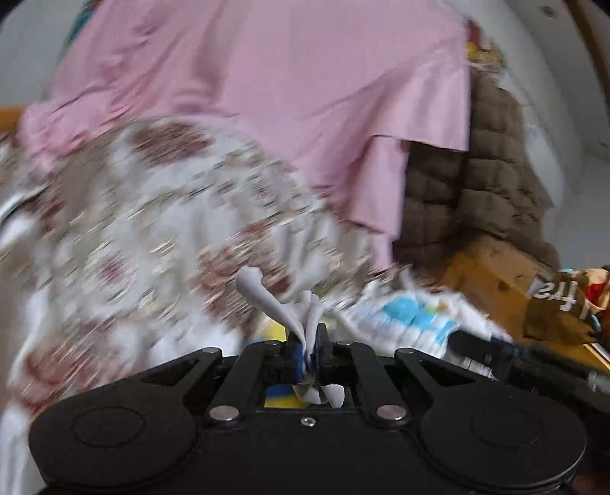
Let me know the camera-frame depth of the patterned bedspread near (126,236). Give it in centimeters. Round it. 32 cm
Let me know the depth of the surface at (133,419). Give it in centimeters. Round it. 5 cm
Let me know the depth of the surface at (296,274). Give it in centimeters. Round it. 48 cm
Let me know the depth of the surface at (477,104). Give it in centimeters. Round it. 59 cm
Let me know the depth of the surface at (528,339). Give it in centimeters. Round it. 45 cm
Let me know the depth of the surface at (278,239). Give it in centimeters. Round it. 47 cm
